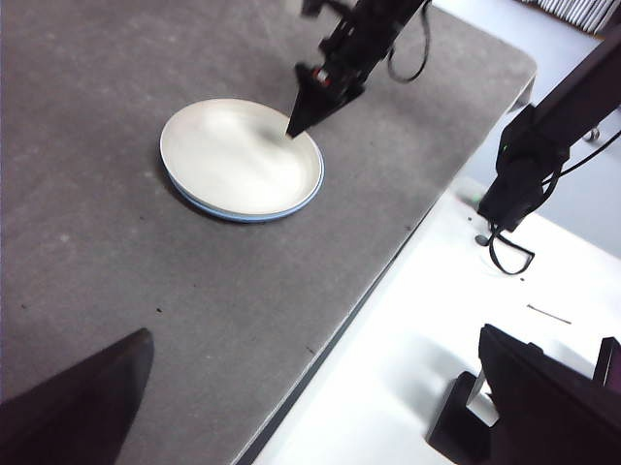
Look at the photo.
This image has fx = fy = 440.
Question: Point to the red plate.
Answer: red plate not found

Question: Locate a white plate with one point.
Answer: (x=238, y=156)

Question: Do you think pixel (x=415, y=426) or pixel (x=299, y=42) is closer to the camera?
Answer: pixel (x=415, y=426)

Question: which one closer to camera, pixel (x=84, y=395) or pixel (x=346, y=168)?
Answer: pixel (x=84, y=395)

